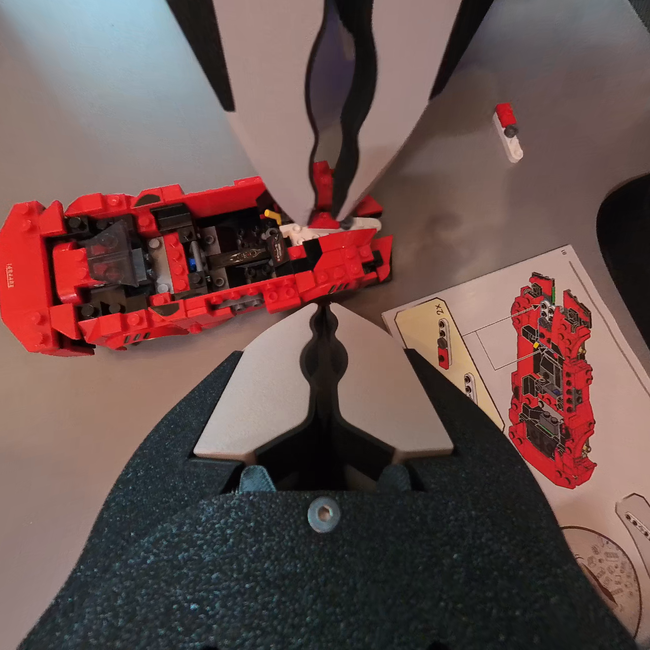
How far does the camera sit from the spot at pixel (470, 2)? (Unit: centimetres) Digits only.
7.4
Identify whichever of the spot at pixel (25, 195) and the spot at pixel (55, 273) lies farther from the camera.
spot at pixel (25, 195)
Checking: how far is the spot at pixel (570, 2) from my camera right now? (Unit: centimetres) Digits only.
21.4
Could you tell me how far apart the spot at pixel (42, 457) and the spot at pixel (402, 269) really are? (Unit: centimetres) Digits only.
19.7
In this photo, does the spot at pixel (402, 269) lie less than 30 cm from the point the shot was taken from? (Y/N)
Y
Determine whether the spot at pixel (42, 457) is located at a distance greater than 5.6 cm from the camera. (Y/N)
Y
